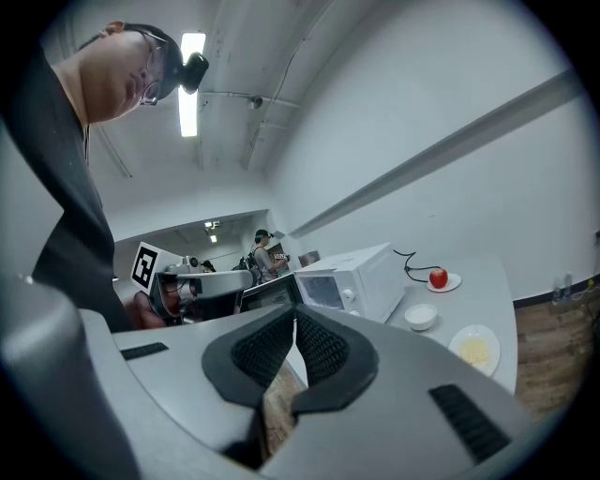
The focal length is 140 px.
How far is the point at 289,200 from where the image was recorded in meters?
2.493

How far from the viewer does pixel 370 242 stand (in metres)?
1.555

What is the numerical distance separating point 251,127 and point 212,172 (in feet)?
3.921

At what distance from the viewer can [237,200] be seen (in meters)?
2.636

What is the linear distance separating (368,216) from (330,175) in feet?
2.162

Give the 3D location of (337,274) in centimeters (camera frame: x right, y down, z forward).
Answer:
(12.2, 11.8, 43.9)

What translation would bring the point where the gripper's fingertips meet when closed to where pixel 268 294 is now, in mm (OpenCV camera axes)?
(-149, 241, 584)

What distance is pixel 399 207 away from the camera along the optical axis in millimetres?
1179

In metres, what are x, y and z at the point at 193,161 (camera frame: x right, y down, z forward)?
(-2.111, -1.523, 2.254)

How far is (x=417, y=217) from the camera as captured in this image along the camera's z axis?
1059 mm

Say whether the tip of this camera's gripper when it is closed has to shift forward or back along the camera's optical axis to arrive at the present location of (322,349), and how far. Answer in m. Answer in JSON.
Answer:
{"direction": "back", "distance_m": 0.035}

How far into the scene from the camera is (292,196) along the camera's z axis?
2.370m

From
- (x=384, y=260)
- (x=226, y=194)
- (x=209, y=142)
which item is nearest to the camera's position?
(x=384, y=260)

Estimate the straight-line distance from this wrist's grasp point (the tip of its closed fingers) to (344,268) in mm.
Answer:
362

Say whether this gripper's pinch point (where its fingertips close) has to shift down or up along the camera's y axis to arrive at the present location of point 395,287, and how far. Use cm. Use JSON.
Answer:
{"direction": "down", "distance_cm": 14.8}

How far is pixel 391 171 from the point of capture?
1.064 m

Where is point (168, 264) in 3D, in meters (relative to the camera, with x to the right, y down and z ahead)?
(-0.200, 0.042, 0.170)

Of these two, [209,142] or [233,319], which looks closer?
[233,319]

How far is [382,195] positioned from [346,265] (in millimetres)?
1201

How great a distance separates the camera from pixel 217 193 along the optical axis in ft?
8.071

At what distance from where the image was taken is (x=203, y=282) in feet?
0.528

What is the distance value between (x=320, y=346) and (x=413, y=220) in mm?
1477

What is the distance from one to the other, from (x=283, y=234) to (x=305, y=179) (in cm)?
125.7

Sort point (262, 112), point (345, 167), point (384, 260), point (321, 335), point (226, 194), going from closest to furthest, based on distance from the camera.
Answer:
point (321, 335)
point (384, 260)
point (345, 167)
point (262, 112)
point (226, 194)

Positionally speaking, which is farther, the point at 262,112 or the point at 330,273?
the point at 262,112

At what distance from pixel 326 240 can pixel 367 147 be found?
1.399 meters

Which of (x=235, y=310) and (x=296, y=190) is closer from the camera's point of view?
(x=235, y=310)
